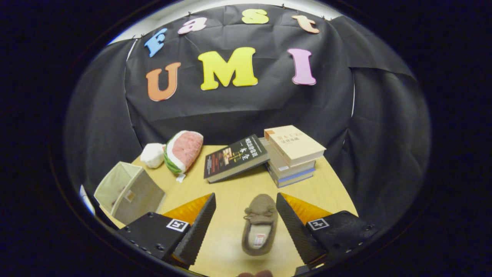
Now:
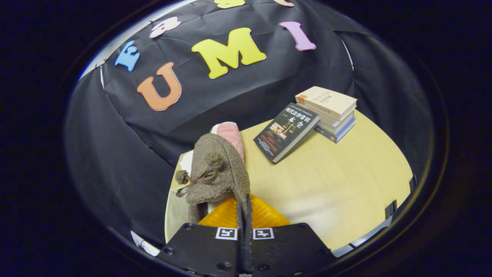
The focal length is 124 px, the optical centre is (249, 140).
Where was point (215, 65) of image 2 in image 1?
[210, 78]
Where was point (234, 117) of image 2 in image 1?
[208, 131]
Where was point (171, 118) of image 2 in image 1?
[158, 110]
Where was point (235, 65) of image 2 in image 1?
[226, 83]
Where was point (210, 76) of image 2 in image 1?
[202, 87]
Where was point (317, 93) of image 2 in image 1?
[287, 133]
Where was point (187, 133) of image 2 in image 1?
[166, 129]
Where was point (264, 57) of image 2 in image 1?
[255, 82]
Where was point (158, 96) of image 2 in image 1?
[157, 88]
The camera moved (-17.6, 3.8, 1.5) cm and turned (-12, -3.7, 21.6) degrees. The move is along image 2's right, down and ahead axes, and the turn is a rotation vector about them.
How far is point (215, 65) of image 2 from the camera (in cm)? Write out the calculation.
Same point in image 1: (210, 78)
Lens distortion: too large to triangulate
Depth ≈ 55.2 cm
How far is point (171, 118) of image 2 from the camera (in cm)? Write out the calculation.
Same point in image 1: (158, 110)
Lens distortion: too large to triangulate
Depth ≈ 70.2 cm
